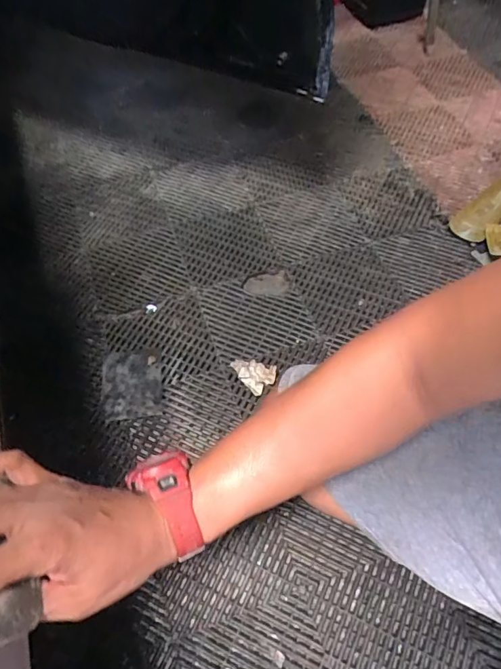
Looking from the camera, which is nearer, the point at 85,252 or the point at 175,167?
the point at 85,252

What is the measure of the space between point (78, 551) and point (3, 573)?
4.2cm

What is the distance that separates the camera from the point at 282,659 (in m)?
0.613

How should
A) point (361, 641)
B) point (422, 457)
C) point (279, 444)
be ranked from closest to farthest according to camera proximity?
point (279, 444) < point (422, 457) < point (361, 641)

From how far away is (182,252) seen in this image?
3.434 feet

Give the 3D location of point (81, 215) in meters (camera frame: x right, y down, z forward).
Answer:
(-0.393, -0.273, 1.105)

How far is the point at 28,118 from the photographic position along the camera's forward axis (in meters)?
1.261

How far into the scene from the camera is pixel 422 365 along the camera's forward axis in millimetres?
314

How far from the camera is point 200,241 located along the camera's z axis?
1.055 meters

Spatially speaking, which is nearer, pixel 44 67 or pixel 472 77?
pixel 44 67

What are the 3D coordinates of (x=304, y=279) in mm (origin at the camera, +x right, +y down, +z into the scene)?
(117, -114, 994)

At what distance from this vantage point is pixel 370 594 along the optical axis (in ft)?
2.157

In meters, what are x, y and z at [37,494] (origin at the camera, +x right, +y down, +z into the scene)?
(-0.145, 0.109, 0.305)

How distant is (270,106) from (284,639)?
1.166 m

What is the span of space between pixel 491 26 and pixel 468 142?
2.572 feet

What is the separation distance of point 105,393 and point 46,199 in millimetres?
547

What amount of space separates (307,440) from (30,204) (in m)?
0.985

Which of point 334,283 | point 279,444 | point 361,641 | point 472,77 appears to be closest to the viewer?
point 279,444

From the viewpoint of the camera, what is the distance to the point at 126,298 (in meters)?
0.987

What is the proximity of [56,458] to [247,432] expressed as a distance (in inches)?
20.47

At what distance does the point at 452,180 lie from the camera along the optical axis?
3.714 feet

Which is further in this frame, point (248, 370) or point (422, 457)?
point (248, 370)

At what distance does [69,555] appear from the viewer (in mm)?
279
